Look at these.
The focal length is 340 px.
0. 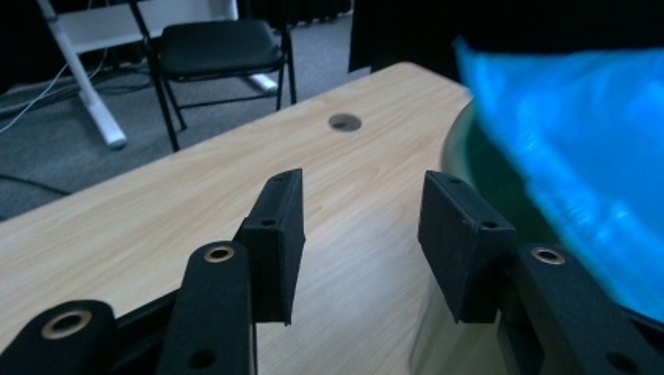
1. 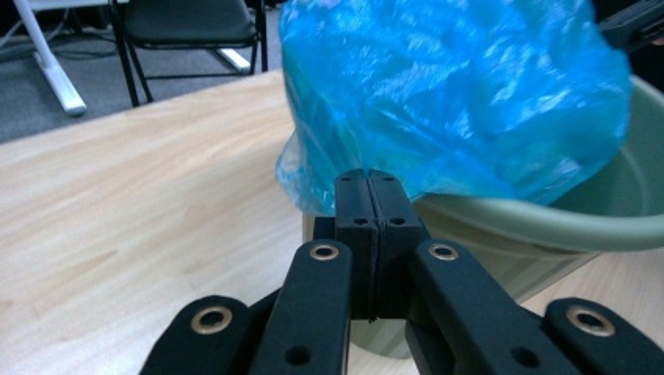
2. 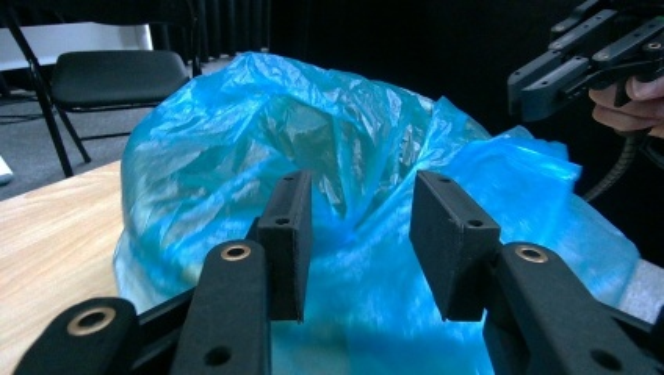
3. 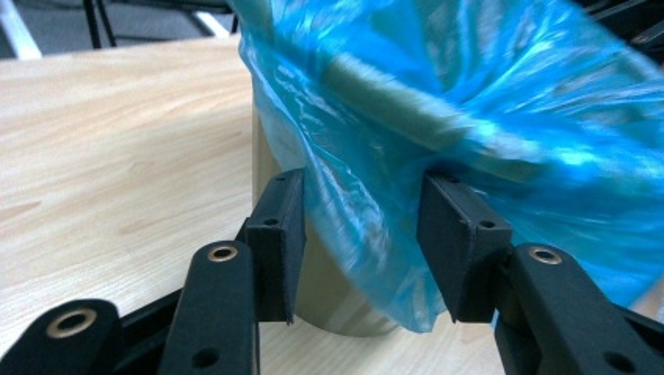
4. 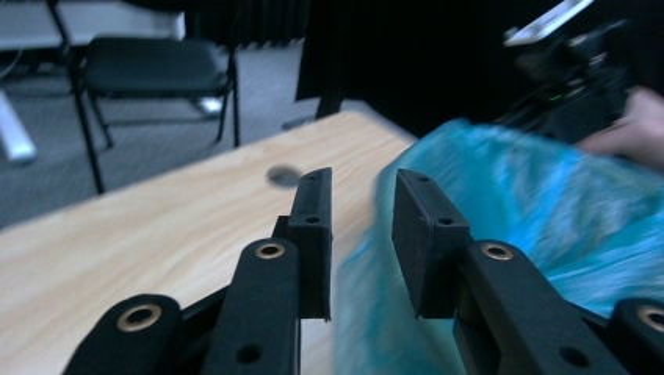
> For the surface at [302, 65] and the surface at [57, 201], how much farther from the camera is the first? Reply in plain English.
Depth-wise, the surface at [302, 65] exceeds the surface at [57, 201] by 14.0 inches.
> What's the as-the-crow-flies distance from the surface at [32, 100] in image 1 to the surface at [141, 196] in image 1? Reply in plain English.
The segment joining the surface at [32, 100] in image 1 and the surface at [141, 196] in image 1 has a length of 56.9 inches.
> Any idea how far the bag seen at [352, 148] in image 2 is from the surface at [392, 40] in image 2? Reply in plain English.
The estimated distance from the surface at [392, 40] in image 2 to the bag seen at [352, 148] in image 2 is 50.9 inches.
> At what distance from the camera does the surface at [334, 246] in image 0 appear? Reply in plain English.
The z-distance from the camera to the surface at [334, 246] in image 0 is 13.7 inches.
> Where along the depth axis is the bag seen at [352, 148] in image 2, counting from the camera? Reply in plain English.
From where the picture was taken, the bag seen at [352, 148] in image 2 is about 7.1 inches away.
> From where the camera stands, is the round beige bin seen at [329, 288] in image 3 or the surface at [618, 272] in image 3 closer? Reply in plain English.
Of the round beige bin seen at [329, 288] in image 3 and the surface at [618, 272] in image 3, nearest the camera position is the surface at [618, 272] in image 3.
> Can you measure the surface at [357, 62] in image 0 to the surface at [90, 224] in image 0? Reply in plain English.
The estimated distance from the surface at [90, 224] in image 0 to the surface at [357, 62] in image 0 is 54.9 inches.
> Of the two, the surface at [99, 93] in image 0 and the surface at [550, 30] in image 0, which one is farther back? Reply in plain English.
Ranking the surface at [99, 93] in image 0 and the surface at [550, 30] in image 0 by depth, the farther comes out as the surface at [99, 93] in image 0.
